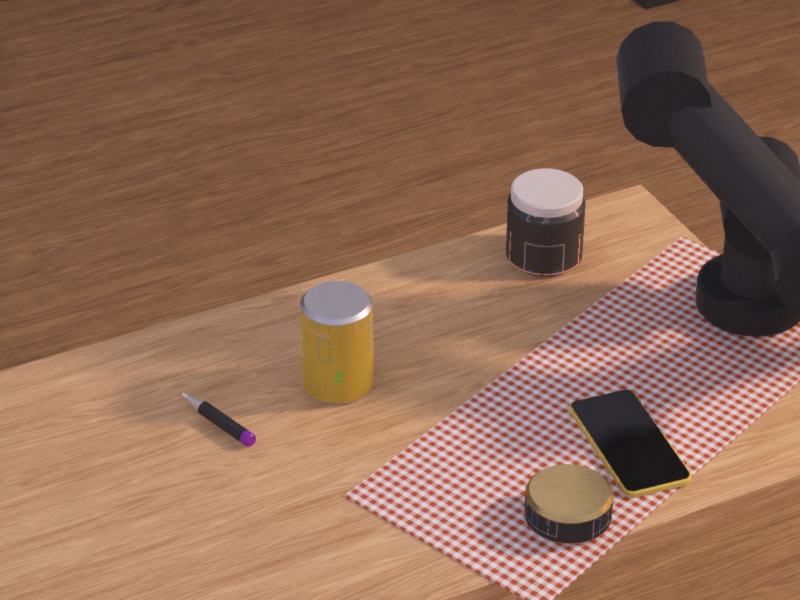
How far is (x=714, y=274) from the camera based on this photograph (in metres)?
2.492

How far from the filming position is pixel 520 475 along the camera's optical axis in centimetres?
227.8

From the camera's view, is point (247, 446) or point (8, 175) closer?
point (247, 446)

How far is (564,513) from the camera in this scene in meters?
2.181

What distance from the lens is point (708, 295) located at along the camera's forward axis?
2463 millimetres

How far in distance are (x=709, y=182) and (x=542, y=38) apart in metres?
2.496

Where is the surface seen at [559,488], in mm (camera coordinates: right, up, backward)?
(154, -182, -2210)

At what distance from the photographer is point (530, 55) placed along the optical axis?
15.463 ft

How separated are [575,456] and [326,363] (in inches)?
10.61

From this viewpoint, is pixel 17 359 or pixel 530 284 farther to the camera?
pixel 17 359

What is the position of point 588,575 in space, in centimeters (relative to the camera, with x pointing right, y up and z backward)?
(28.6, -41.7, -347.5)

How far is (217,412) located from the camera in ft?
7.667

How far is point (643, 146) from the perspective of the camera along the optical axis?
14.556ft

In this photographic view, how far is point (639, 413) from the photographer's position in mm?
2343

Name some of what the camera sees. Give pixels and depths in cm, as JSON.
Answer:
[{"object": "can", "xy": [568, 504], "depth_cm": 219.1}]

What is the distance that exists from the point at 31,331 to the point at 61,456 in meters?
1.688

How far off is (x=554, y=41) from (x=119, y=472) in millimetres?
2643

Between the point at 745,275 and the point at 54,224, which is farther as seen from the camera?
the point at 54,224
